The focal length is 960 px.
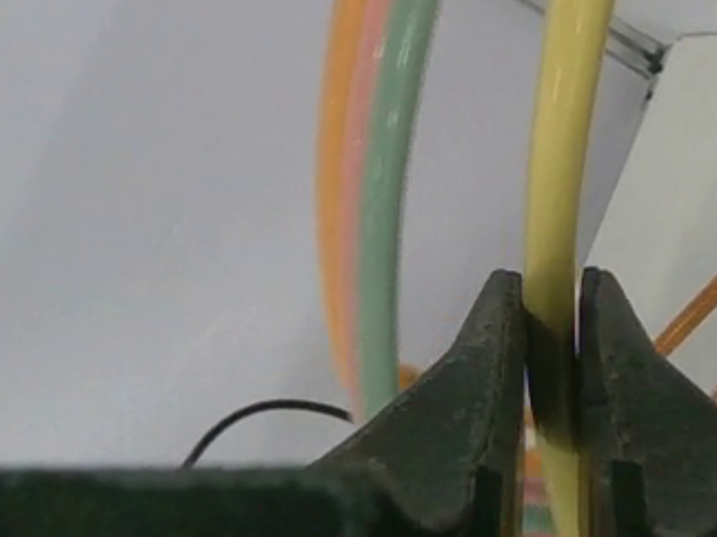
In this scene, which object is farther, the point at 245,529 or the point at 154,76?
the point at 154,76

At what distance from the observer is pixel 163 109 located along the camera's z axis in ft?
2.648

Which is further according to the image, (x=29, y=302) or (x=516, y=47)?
(x=516, y=47)

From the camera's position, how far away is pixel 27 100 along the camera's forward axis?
777 millimetres

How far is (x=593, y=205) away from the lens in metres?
0.933

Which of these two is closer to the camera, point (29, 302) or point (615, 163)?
point (29, 302)

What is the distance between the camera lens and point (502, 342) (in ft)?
0.360

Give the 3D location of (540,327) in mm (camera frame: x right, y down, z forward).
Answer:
(23, 7, 119)

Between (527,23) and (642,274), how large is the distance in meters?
0.274

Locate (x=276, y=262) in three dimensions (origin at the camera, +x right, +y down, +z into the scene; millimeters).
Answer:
(-66, -6, 860)

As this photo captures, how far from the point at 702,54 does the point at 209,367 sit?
0.509 m

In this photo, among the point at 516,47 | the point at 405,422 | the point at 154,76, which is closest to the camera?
the point at 405,422

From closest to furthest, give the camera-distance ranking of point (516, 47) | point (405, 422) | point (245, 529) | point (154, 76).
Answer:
point (245, 529), point (405, 422), point (154, 76), point (516, 47)

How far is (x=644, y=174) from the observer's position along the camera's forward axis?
32.83 inches

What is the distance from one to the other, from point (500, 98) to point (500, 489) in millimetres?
856

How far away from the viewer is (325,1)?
32.63 inches

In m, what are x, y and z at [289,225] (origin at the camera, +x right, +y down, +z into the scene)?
(-0.055, -0.038, 0.857)

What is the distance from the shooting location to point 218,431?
0.867 meters

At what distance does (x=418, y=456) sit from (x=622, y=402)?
2.2cm

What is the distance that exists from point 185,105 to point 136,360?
0.210 metres

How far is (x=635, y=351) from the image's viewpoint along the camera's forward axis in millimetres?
104

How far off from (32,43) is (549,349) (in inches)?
28.90

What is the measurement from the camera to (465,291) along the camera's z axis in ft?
3.027
